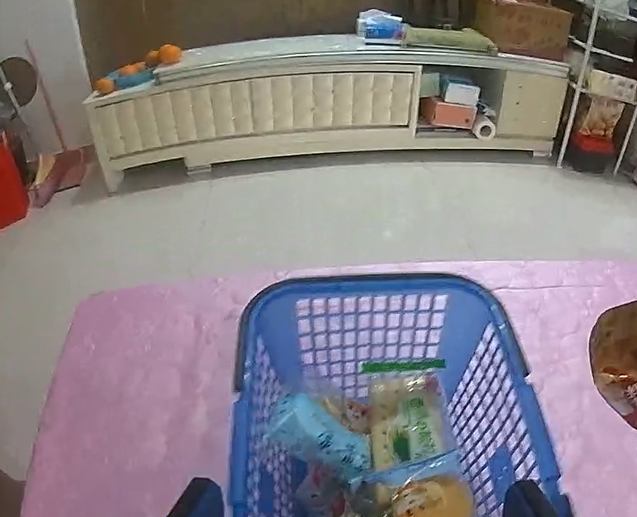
The depth of the pink tablecloth at (143, 383) is 0.41 m.
The depth of the blue basket at (493, 338) is 0.29 m.
The depth of the point at (482, 129) is 1.60 m.
The depth of the point at (271, 293) is 0.31 m.
The depth of the point at (115, 196) is 1.56 m.
The depth of the point at (319, 167) is 1.60 m.
